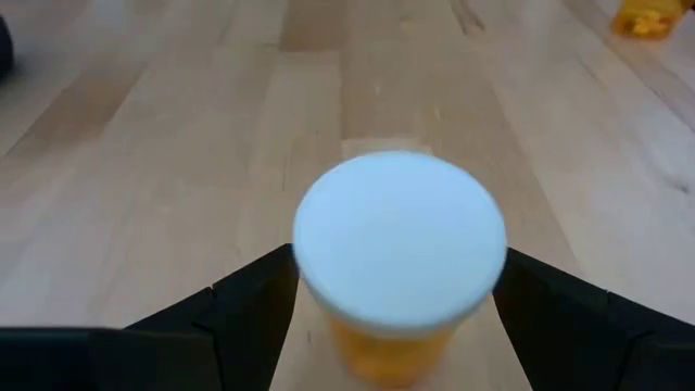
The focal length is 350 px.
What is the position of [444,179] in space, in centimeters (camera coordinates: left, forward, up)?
(-2.2, 8.1, 0.4)

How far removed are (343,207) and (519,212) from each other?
0.358 ft

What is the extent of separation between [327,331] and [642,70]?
10.06 inches

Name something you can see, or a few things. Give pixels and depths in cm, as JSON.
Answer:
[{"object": "white cap", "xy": [401, 238], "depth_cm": 7.2}]

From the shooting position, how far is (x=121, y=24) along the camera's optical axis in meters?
0.296

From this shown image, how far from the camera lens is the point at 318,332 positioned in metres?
0.124

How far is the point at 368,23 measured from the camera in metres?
0.279

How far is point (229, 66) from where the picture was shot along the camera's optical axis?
24.4cm

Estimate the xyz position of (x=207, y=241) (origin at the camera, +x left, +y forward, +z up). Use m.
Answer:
(0.062, 0.151, -0.018)

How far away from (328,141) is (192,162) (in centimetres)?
7.2

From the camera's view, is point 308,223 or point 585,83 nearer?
point 308,223

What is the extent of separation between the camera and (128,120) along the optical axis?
209mm

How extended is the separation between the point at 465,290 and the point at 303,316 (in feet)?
0.261

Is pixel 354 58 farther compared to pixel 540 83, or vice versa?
pixel 354 58

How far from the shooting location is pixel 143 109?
215mm

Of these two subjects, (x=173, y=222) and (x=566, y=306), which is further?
(x=173, y=222)

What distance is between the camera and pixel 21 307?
134 millimetres

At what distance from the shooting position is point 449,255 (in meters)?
0.068
